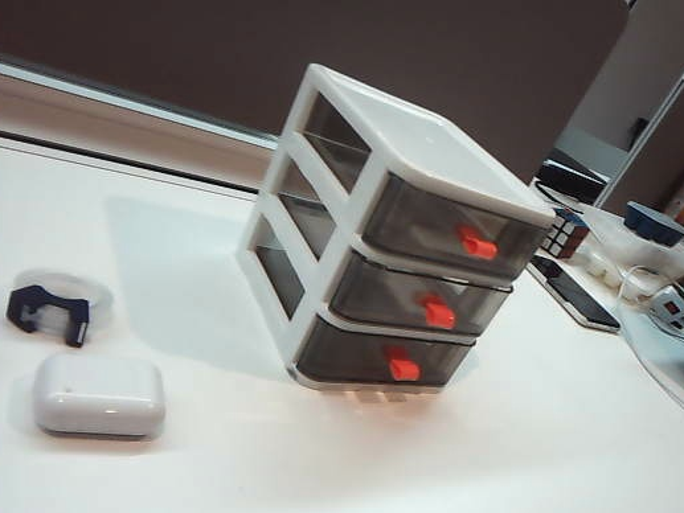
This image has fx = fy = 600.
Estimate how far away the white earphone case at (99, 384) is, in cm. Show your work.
Actual size: about 4.2 cm
Edge pixels: (96, 436), (102, 354)
Size in the image = sqrt((102 - 96)^2 + (436 - 354)^2) = 82 px
Depth = focal length * actual size / size in the image = 600 * 4.2 / 82 = 30.7 cm
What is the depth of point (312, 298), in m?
0.374
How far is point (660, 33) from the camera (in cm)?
122.8
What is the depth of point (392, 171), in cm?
32.7
